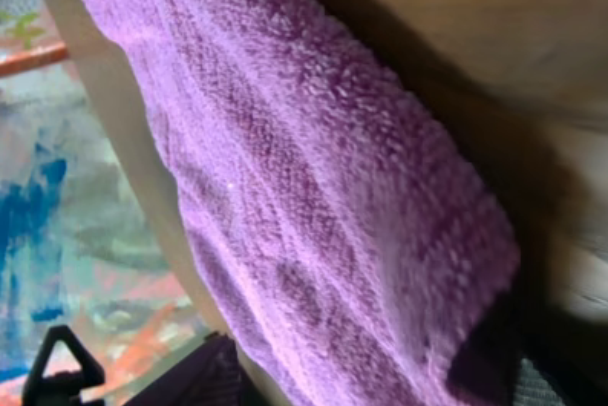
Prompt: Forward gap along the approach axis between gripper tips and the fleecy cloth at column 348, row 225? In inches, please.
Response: 0.6 inches ahead.

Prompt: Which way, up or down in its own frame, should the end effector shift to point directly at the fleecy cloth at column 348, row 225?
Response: The gripper should go up.

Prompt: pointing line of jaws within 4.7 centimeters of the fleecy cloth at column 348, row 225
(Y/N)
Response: Y

